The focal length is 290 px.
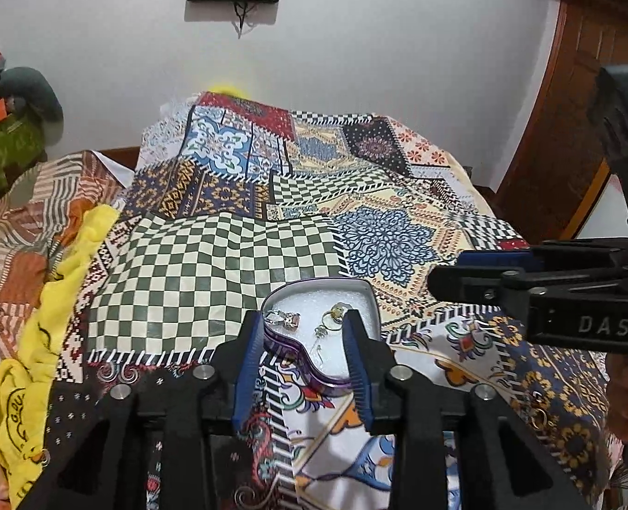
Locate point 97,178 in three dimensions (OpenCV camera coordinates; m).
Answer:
(-0.631, -0.220, 0.633)

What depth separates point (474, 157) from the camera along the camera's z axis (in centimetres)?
176.1

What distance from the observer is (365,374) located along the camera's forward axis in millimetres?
83

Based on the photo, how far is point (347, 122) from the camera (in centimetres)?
74.6

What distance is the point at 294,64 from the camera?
1.121 metres

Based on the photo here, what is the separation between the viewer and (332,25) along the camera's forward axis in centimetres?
100.6

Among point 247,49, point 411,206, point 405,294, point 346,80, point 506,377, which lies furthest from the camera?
point 346,80

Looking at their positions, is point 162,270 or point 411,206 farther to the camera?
point 411,206

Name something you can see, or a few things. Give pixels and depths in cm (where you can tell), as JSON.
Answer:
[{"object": "pink-stone ring", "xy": [287, 319]}, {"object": "wooden door", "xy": [581, 87]}, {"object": "patchwork bedspread", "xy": [219, 273], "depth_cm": 25.9}, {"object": "purple heart-shaped box", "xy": [326, 377], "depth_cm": 18.7}, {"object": "gold ring", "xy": [335, 312]}, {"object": "small earring", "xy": [321, 330], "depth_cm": 22.2}]

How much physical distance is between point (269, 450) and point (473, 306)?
22.1 centimetres

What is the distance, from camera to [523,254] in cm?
13.9

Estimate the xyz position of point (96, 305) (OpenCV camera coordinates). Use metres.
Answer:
(-0.209, 0.051, 0.214)

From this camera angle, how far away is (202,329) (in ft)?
0.724

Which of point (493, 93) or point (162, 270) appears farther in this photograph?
point (493, 93)

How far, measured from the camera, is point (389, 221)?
34.7cm

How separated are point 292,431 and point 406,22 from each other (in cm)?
163.1

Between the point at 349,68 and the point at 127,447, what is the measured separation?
4.970ft

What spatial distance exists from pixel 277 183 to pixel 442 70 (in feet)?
4.767
